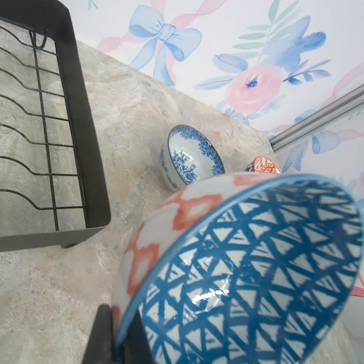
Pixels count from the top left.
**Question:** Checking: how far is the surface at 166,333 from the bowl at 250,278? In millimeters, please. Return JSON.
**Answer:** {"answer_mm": 56}

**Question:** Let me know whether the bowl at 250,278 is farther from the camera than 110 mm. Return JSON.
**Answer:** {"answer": true}

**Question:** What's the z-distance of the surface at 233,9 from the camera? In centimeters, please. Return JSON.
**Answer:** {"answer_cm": 44.9}

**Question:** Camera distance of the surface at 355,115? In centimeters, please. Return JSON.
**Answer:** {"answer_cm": 73.7}

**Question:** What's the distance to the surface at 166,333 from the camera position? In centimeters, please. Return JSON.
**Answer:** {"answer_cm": 13.2}

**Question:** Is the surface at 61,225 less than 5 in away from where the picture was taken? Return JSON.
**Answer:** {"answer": false}

